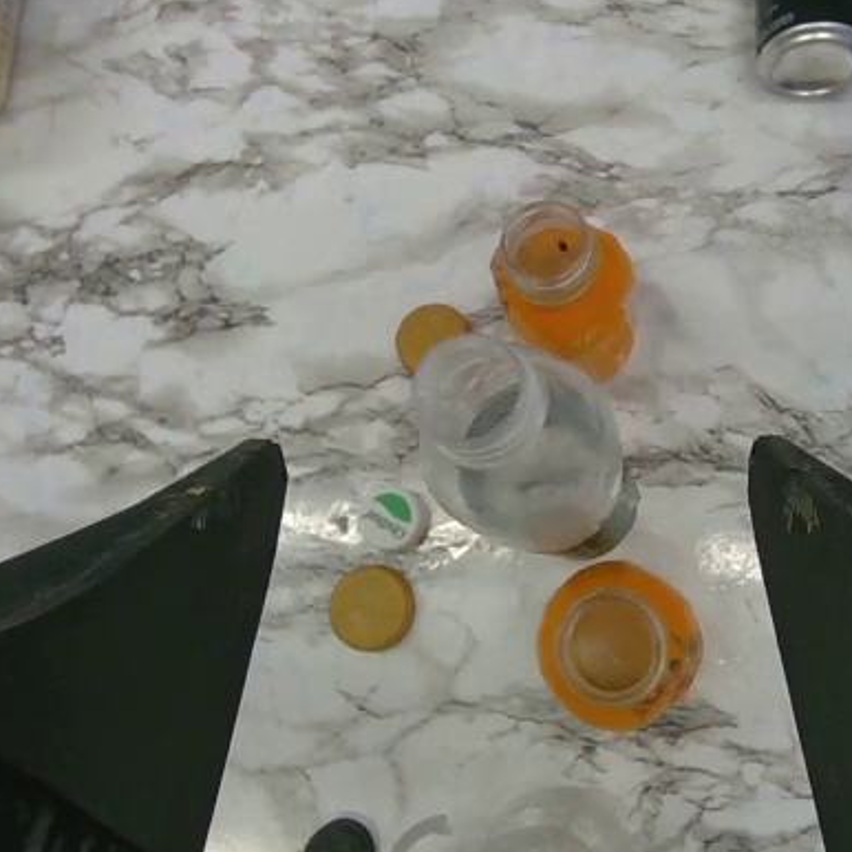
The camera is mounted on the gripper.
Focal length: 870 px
Teleop check — nudging the hand 7 centimeters forward, would it still be short of the orange bottle at pixel (619, 632)?

no

Give me the side offset to the orange bottle at pixel (619, 632), measured from the fingertips.

right: 3.1 centimeters

